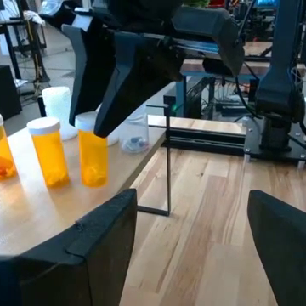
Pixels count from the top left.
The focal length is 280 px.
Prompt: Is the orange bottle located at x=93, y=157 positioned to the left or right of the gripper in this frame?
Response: Left.

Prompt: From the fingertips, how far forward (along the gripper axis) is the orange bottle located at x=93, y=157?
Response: 124 millimeters.

